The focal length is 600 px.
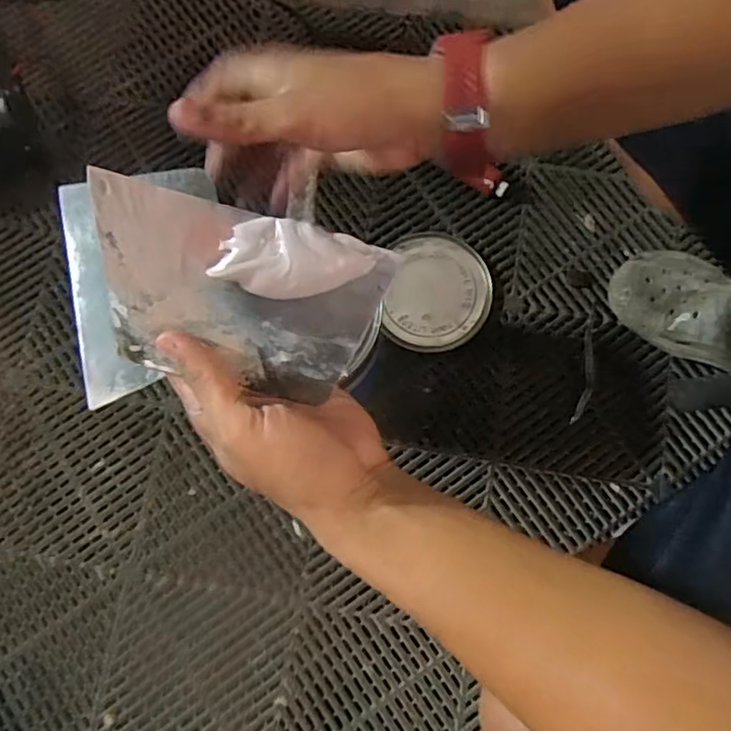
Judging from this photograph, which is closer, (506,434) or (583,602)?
(583,602)

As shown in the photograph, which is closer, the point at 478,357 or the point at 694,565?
the point at 694,565

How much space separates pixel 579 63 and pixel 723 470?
0.896ft

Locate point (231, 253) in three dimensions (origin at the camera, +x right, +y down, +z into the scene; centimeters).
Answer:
(-6.4, -5.3, 28.9)

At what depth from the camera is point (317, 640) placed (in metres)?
0.684

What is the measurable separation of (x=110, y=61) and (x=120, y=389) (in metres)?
0.694

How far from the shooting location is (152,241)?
295 millimetres

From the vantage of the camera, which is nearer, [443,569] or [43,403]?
[443,569]

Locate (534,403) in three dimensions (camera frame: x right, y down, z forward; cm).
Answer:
(21.1, 4.8, 73.8)

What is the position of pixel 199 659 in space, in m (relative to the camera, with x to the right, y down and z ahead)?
(-0.186, 0.331, 0.676)

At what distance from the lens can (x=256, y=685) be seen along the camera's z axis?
0.673 metres

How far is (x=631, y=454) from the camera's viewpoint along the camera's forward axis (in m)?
0.713

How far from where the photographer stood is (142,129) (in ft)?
2.722

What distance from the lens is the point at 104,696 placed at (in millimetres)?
680

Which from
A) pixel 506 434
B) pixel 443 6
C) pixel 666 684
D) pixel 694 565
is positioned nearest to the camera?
pixel 666 684

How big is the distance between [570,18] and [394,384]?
0.487m

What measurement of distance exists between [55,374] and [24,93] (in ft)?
1.295

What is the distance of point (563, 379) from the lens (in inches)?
29.23

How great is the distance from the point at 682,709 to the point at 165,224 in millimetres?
318

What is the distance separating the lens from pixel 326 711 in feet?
2.212

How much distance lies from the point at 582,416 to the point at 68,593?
0.645m

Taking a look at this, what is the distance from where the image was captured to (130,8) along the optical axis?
2.813ft

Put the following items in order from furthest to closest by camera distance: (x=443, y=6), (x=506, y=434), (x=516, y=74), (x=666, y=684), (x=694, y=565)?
(x=443, y=6), (x=506, y=434), (x=694, y=565), (x=516, y=74), (x=666, y=684)
